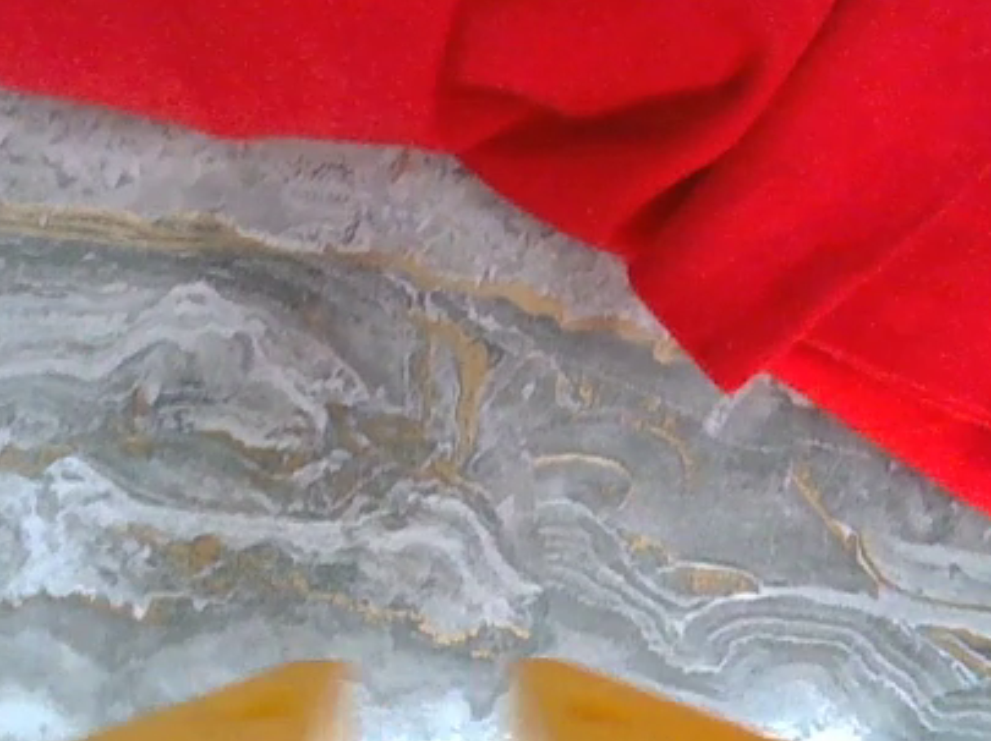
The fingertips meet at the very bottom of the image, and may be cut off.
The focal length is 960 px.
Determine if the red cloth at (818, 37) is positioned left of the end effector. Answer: no
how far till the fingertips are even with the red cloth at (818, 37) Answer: about 5.4 centimetres
